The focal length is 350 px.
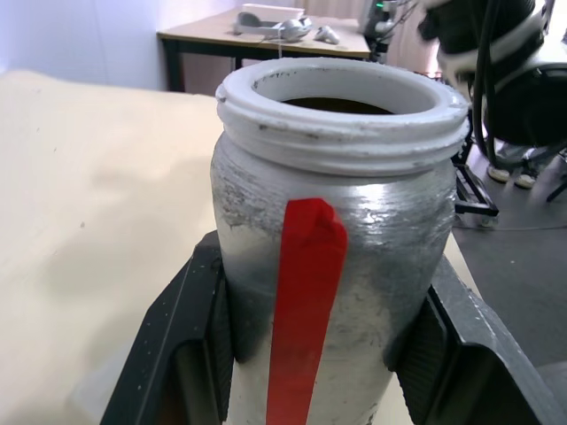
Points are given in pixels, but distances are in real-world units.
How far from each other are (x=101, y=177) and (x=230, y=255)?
1.206ft

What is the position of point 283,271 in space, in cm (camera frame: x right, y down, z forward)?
(0.0, 0.9, 5.6)

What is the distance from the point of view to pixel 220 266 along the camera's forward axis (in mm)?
71

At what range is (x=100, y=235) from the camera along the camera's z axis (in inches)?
11.77

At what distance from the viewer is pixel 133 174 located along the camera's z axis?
0.39 metres

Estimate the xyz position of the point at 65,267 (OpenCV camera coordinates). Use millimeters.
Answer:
(-168, 42, 266)

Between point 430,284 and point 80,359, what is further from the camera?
point 80,359

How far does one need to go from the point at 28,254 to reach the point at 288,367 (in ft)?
0.96

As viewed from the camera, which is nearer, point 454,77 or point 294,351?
point 294,351

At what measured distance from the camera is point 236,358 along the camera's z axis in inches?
2.99

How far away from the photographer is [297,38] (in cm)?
122.5

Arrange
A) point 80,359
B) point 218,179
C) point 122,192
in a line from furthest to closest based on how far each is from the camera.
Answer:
point 122,192 → point 80,359 → point 218,179

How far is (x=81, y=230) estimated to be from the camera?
11.93 inches

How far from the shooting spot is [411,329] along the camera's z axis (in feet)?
0.22

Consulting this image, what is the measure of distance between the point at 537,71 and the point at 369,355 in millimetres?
258

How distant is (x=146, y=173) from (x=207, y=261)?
1.148 feet

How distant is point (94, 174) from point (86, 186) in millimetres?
24

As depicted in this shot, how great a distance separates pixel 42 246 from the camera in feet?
0.93

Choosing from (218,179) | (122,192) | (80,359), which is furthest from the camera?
(122,192)

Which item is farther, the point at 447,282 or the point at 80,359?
the point at 80,359

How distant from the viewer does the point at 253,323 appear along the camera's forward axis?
6.6 centimetres

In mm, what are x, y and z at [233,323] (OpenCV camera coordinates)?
(-10, 23, 72)
